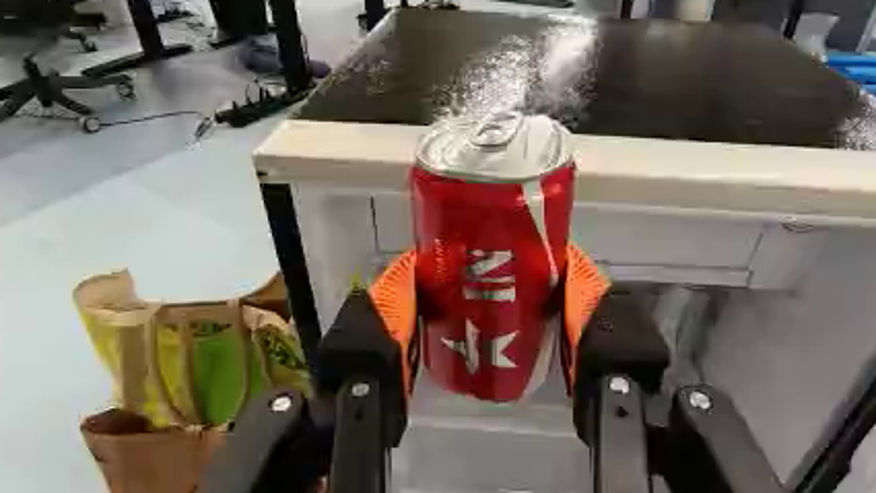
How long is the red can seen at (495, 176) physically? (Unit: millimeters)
About 113 millimeters
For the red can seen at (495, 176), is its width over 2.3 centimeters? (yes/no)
Yes
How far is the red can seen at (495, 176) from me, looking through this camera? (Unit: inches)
About 6.3 inches
